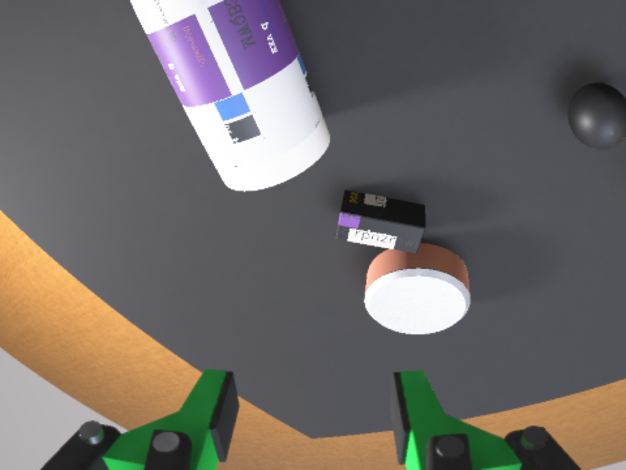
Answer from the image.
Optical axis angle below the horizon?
45 deg
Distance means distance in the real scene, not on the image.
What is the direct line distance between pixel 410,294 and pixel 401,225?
2.5in
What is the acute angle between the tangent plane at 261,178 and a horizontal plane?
6 deg
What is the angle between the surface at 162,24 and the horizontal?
15 deg
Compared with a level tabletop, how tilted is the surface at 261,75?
43 deg
